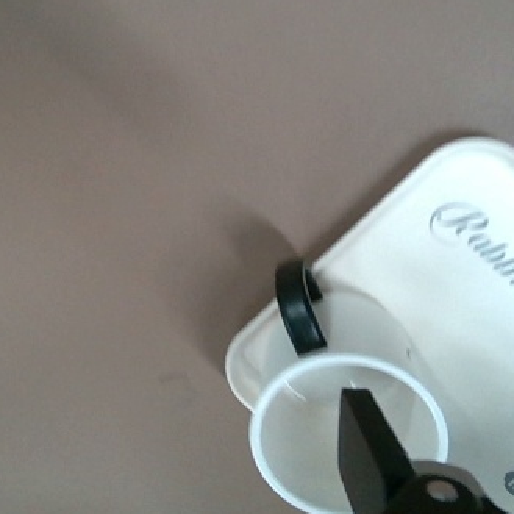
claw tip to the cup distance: 6.3in.
